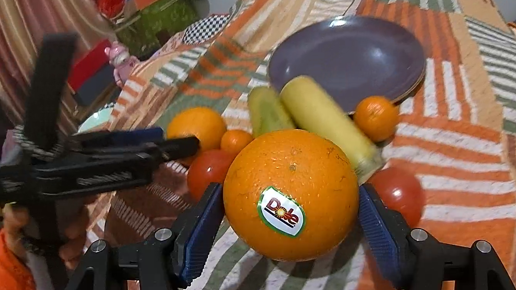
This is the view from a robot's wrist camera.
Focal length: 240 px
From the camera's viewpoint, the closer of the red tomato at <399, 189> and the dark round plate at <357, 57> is the red tomato.
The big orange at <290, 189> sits 90 mm from the camera.
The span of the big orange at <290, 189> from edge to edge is 59 mm.
